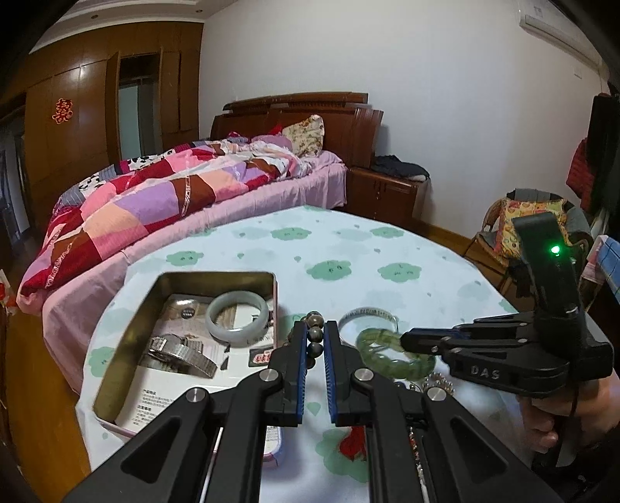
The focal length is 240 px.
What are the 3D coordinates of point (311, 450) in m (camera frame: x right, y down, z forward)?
(-0.001, 0.144, 0.147)

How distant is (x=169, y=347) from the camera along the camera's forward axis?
0.189 m

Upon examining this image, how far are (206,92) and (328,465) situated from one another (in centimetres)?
382.0

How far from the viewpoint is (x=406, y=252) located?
38.6 cm

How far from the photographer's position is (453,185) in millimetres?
1537

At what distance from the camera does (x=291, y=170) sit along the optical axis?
131.2 cm

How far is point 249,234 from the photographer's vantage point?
0.419m

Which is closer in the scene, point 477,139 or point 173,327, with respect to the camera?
point 173,327

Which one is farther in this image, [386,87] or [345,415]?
[386,87]

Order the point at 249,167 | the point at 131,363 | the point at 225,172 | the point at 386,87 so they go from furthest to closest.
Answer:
the point at 386,87 → the point at 249,167 → the point at 225,172 → the point at 131,363

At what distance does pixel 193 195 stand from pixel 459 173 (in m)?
1.765

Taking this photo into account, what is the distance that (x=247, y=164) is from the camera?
48.18 inches

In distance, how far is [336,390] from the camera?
0.243 feet

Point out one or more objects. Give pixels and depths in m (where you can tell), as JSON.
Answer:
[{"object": "pale jade bangle", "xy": [237, 317]}, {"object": "bed", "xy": [174, 193], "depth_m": 0.805}, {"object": "red tassel", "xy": [353, 445], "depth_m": 0.149}, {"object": "metal watch", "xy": [182, 354], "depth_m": 0.187}, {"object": "tin", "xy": [128, 344], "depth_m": 0.169}, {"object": "grey-brown bead bracelet", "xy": [314, 333]}]

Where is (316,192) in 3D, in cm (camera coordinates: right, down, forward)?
(2.2, -44.9, 140.1)

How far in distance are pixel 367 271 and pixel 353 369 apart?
27.2 centimetres

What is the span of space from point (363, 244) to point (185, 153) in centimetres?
126.4

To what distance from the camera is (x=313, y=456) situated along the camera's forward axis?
0.142 metres
